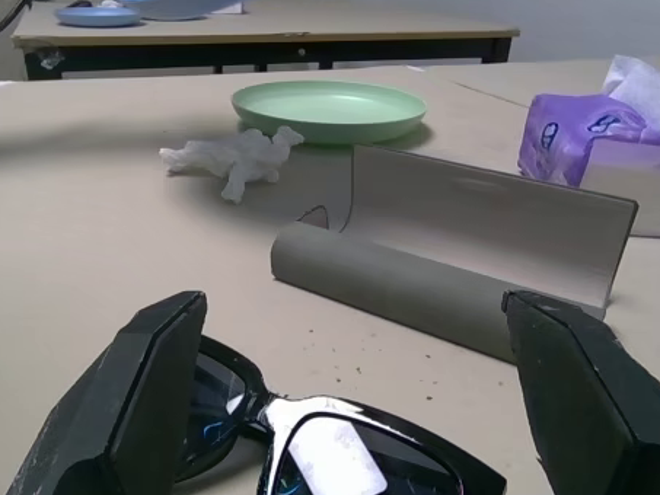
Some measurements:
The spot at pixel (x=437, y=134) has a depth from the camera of 56.6 centimeters.
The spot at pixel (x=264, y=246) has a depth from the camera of 32.3 centimeters.
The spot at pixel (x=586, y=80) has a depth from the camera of 89.8 centimeters.
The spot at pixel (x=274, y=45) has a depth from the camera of 125.9 centimeters.
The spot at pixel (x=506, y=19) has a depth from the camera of 209.7 centimeters.
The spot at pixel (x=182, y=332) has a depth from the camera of 10.9 centimeters.
